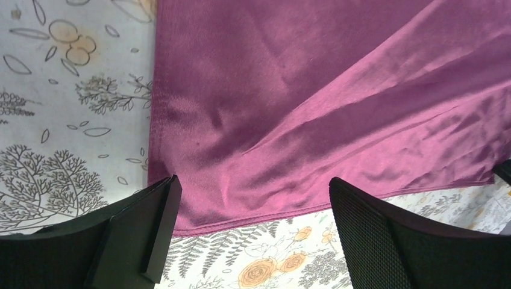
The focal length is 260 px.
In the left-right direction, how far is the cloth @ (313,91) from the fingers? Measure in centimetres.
Right 3.9 centimetres

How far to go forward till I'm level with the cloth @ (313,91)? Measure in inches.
2.2 inches

